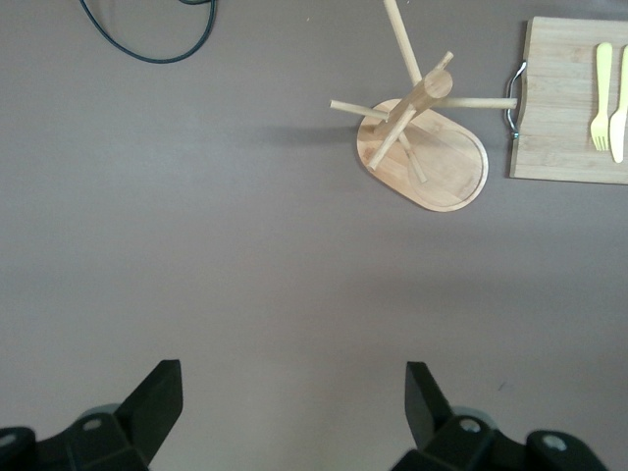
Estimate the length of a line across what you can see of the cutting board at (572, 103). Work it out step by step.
Physical size: about 23.7 cm
Edge pixels: (568, 180), (577, 20)
Size in pixels = sqrt((577 - 568)^2 + (180 - 20)^2) = 160 px
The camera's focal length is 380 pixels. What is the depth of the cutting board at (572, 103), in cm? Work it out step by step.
Depth = focal length * physical size / size in pixels = 380 * 23.7 / 160 = 56.3 cm
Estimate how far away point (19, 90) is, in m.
0.59
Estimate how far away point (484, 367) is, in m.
0.66
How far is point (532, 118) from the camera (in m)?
0.58
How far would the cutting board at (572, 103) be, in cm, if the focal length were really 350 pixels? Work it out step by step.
Depth = focal length * physical size / size in pixels = 350 * 23.7 / 160 = 51.8 cm
